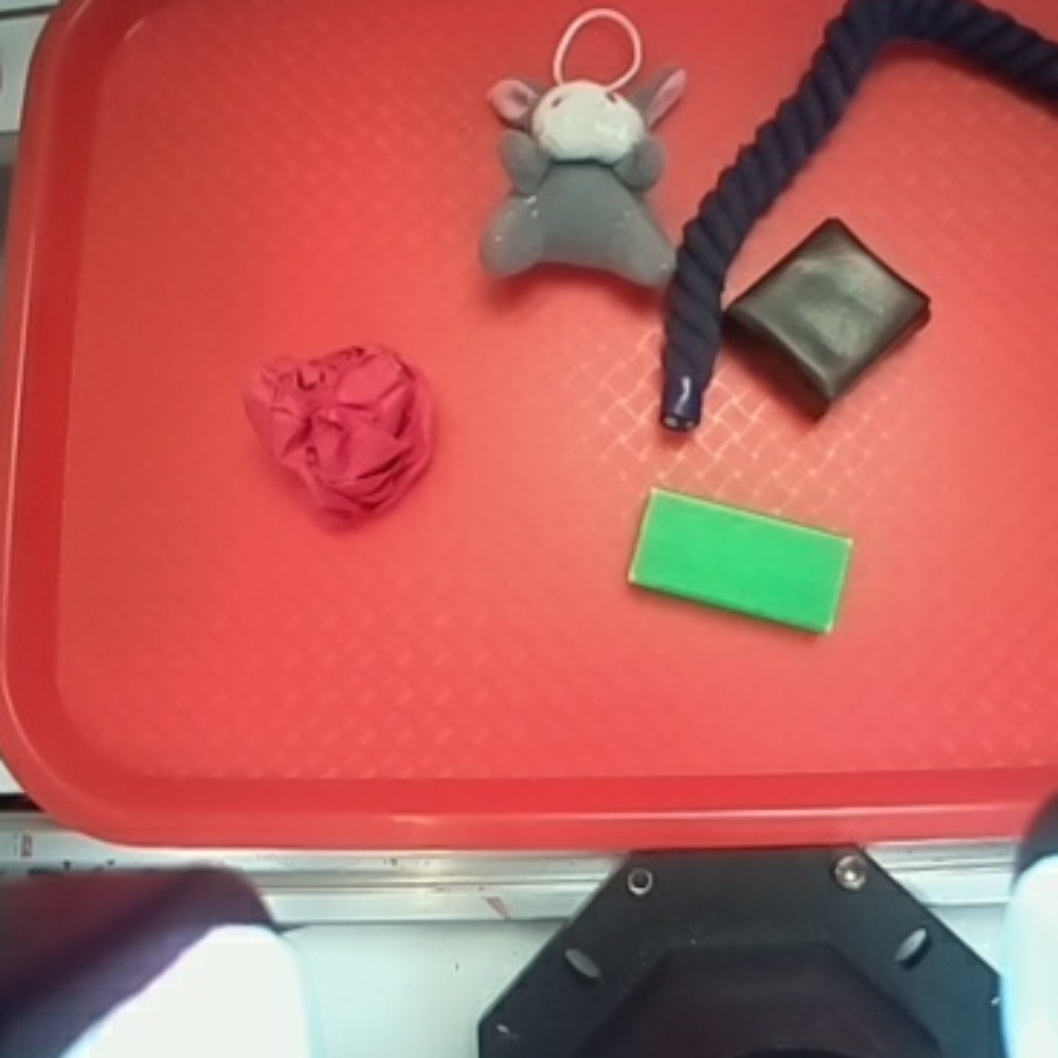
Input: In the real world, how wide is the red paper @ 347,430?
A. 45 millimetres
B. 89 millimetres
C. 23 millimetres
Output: A
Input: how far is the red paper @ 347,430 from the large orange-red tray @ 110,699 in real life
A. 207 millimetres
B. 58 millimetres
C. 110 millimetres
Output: C
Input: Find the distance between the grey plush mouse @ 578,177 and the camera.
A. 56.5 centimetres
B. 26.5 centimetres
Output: B
